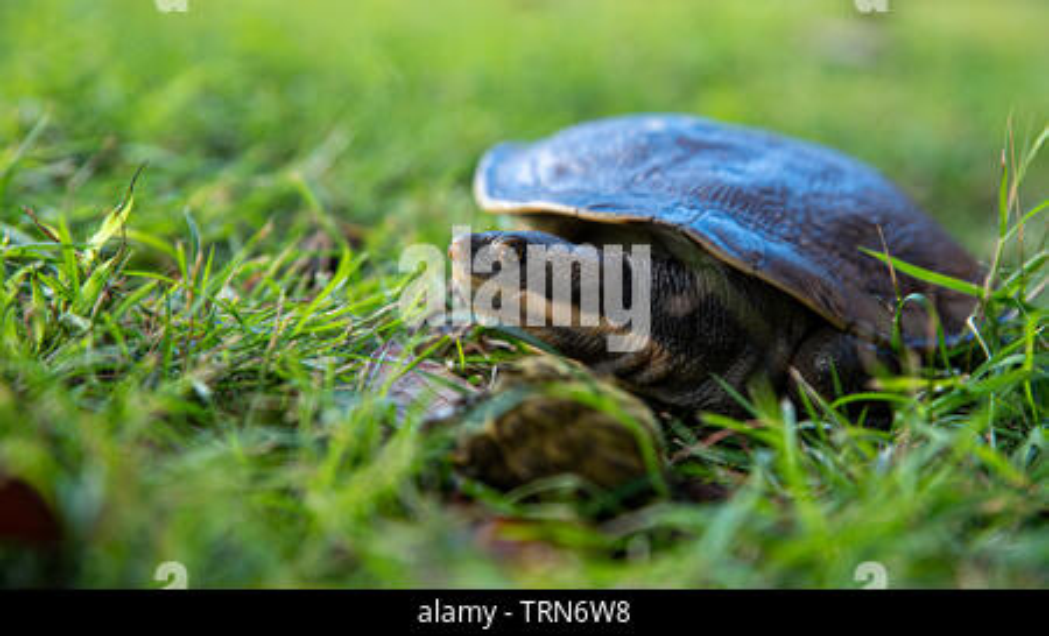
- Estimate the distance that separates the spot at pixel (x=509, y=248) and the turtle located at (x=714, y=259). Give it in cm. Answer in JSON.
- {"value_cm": 6.4}
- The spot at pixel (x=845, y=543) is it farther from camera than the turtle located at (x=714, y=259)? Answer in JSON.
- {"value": false}
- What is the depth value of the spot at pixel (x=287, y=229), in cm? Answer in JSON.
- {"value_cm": 38.1}
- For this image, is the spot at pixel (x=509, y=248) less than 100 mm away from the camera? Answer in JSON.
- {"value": false}
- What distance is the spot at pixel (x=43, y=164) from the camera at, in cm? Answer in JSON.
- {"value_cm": 35.9}
